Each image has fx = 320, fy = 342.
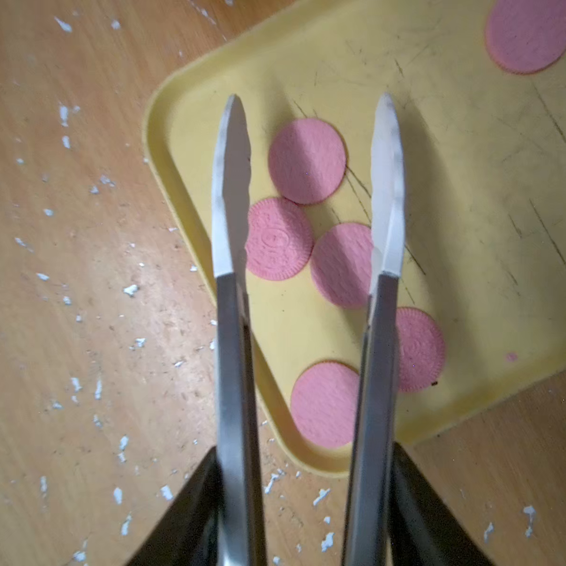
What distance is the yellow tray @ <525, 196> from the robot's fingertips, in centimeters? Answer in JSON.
{"answer_cm": 17.2}
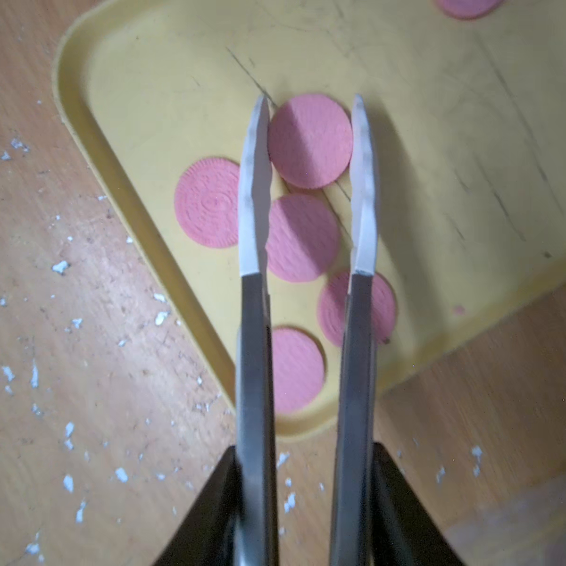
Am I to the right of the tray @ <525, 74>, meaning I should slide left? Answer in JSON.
{"answer": false}
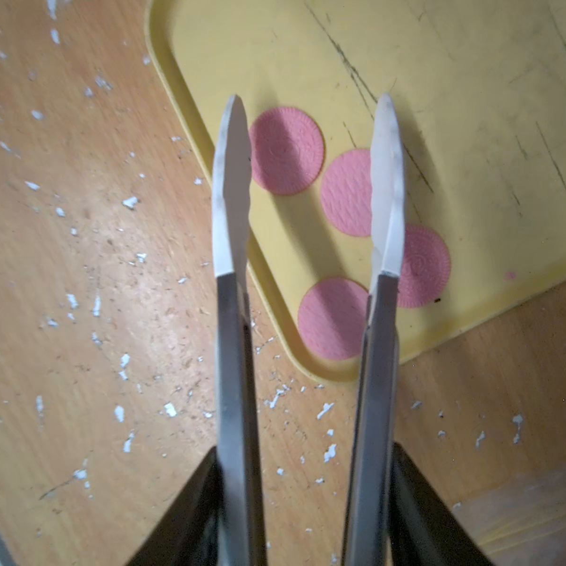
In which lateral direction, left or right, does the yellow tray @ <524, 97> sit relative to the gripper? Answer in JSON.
{"answer": "right"}
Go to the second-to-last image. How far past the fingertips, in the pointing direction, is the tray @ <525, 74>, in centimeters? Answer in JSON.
{"answer_cm": 13.5}
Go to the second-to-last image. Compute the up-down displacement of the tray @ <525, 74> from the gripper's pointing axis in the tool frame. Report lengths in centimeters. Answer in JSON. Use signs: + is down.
{"down_cm": -10.4}
